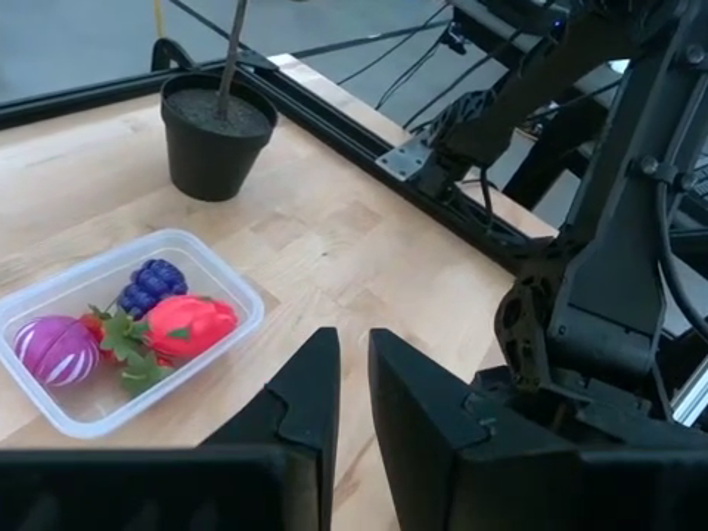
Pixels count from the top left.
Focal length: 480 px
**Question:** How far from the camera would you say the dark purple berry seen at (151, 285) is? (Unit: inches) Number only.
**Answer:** 14.3

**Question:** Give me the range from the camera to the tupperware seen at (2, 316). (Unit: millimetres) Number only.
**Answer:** 295

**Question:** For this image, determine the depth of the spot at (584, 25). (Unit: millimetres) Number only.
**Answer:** 370

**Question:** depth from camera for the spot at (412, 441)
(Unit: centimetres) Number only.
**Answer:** 7.6

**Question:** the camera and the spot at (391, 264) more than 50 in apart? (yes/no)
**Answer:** No

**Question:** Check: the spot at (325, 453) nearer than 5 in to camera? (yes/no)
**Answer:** Yes

